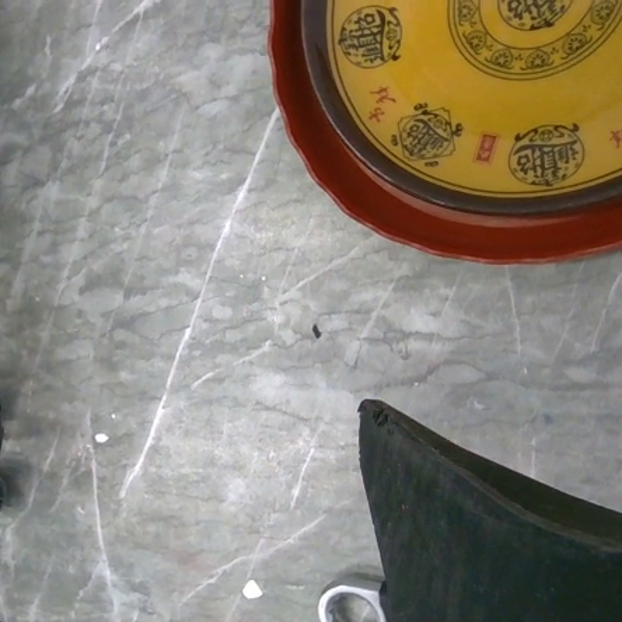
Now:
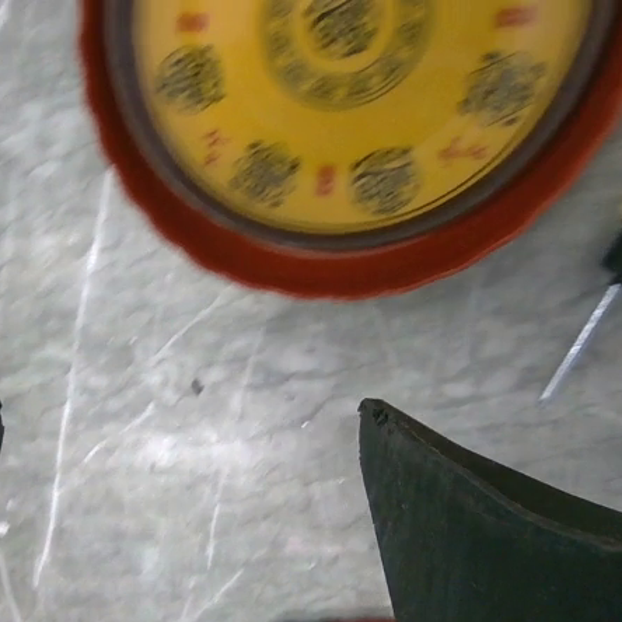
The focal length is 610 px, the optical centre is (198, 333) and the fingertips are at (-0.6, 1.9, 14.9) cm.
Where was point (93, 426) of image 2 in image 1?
[208, 354]
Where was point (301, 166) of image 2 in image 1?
[465, 131]
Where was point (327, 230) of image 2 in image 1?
[479, 194]
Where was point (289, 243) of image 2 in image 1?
[438, 202]
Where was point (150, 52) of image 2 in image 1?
[339, 6]
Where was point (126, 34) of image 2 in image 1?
out of view
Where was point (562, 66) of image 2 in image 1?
out of view
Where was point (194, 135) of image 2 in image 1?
[364, 89]
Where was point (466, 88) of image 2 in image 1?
out of view
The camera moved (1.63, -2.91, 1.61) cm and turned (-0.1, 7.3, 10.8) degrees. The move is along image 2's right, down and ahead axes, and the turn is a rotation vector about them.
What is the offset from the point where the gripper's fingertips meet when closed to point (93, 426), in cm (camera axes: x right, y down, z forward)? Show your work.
In image 1: (208, 354)
Lens distortion: small
Corrected for the turn = (208, 354) rotated by (0.1, -7.3, -10.8) degrees = (134, 358)
Disparity in y = 358 - 426 = -68 px
Pixels from centre = 358 - 333 = 25 px
Depth = (focal length × move down - pixels from centre × move ahead) / disparity = (610 × (-2.91) - 25 × 1.61) / (-68) = (-1775.1 - 40.25) / (-68) = -1815.35 / (-68) = 26.7 cm
Right of the camera = (x - centre x) × depth / focal length = (93 - 198) × 26.7 / 610 = -4.6 cm
Down from the camera = (y - centre y) × depth / focal length = (426 - 333) × 26.7 / 610 = 4.1 cm
Offset = (right, down, depth) - fingertips = (-4.6, 4.1, 26.7) - (-0.6, 1.9, 14.9) = (-4.0, 2.2, 11.8) cm
If I closed now, would that point be between the fingertips? no
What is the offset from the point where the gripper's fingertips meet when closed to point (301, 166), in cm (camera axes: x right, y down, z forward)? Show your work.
In image 1: (465, 131)
Lens distortion: small
Corrected for the turn = (465, 131) rotated by (0.1, -7.3, -10.8) degrees = (337, 101)
Disparity in y = 101 - 166 = -65 px
Pixels from centre = 101 - 333 = -232 px
Depth = (focal length × move down - pixels from centre × move ahead) / disparity = (610 × (-2.91) - (-232) × 1.61) / (-65) = (-1775.1 - (-373.52)) / (-65) = -1401.58 / (-65) = 21.6 cm
Right of the camera = (x - centre x) × depth / focal length = (301 - 198) × 21.6 / 610 = 3.6 cm
Down from the camera = (y - centre y) × depth / focal length = (166 - 333) × 21.6 / 610 = -5.9 cm
Offset = (right, down, depth) - fingertips = (3.6, -5.9, 21.6) - (-0.6, 1.9, 14.9) = (4.2, -7.8, 6.7) cm
If I closed now, would that point be between the fingertips? no
